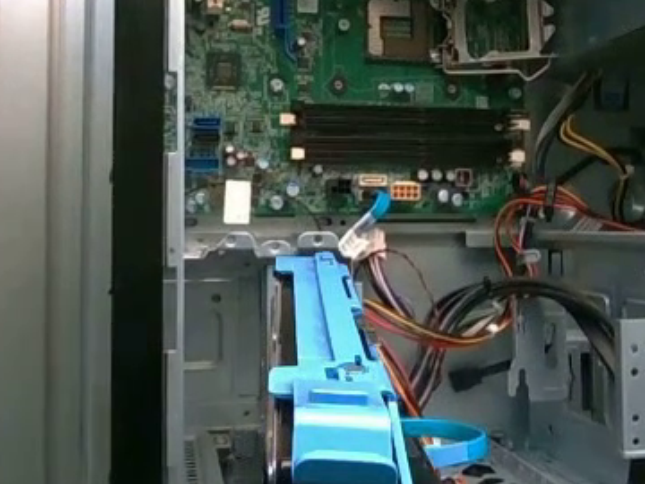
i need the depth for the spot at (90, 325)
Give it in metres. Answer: 0.432 m
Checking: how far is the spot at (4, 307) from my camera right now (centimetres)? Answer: 42.0 cm
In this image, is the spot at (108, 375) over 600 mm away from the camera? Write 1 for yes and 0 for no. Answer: 0
